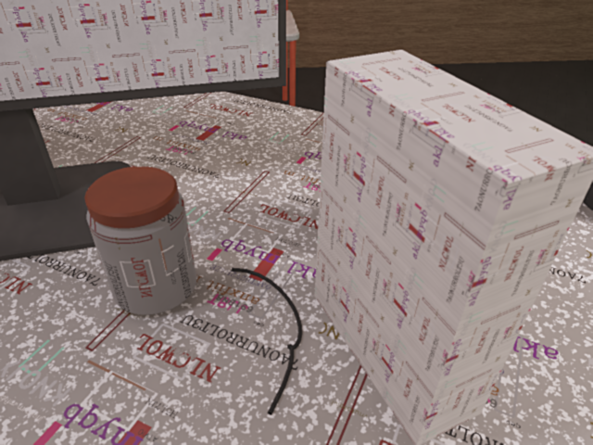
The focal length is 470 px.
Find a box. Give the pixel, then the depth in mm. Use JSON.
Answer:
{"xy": [435, 230], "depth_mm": 249}

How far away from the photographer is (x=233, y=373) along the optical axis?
1.254 feet

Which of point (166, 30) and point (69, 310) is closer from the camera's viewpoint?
point (69, 310)

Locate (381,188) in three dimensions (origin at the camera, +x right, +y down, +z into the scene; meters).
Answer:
(0.052, -0.021, 0.288)

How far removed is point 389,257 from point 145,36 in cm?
33.6

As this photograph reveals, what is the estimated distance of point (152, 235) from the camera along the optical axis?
373 millimetres

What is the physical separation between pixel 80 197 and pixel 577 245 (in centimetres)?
57.4

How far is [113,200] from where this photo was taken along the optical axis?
1.216 ft

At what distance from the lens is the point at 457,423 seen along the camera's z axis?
1.129ft

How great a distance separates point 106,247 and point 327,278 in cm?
18.6

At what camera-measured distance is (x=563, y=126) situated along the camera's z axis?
92.08 inches

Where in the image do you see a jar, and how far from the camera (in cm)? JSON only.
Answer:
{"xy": [142, 238], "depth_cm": 37.0}

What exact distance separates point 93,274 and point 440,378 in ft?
1.147

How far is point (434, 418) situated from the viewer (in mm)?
317

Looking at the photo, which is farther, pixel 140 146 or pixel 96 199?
pixel 140 146

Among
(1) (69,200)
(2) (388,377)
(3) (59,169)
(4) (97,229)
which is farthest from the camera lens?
(3) (59,169)

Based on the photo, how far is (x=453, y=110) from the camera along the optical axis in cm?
25.0

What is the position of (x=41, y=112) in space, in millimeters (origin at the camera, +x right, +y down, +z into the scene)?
(-418, -180, 762)

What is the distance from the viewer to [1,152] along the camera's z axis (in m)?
0.505
